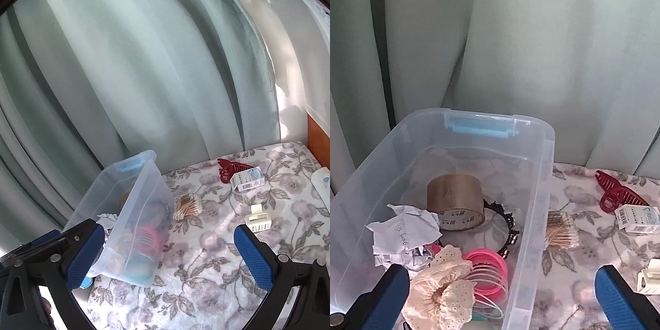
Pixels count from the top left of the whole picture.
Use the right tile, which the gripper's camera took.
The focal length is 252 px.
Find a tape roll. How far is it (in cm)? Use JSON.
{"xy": [455, 201], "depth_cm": 34.2}
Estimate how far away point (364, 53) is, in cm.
31.2
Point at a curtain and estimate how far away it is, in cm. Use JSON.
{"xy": [502, 20], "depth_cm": 30.0}
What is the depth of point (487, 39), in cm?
33.3
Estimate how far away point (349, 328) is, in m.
0.06
